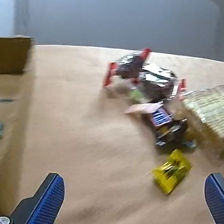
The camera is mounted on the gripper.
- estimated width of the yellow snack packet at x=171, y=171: 27 mm
